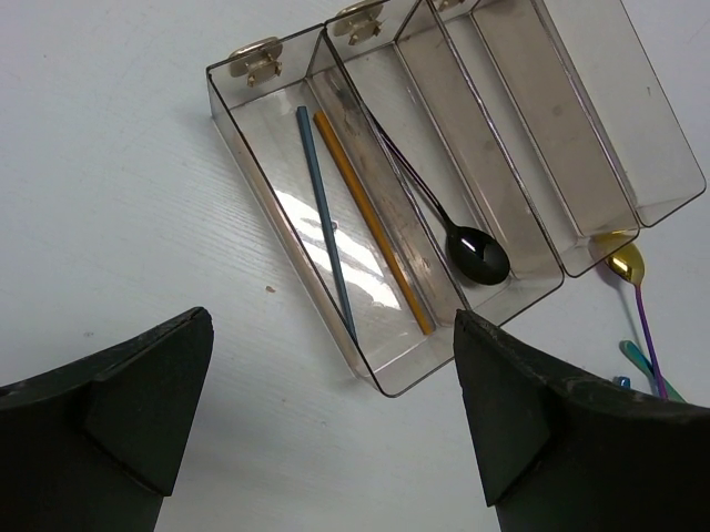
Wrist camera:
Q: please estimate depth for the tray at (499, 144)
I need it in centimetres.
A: 30.2 centimetres.
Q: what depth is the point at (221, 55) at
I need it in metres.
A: 0.316 metres.
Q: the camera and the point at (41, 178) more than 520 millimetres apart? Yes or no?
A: No.
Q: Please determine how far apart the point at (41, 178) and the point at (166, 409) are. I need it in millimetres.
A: 247 millimetres.
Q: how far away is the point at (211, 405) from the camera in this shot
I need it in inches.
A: 11.8 inches.
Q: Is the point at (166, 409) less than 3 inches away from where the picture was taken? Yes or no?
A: No.
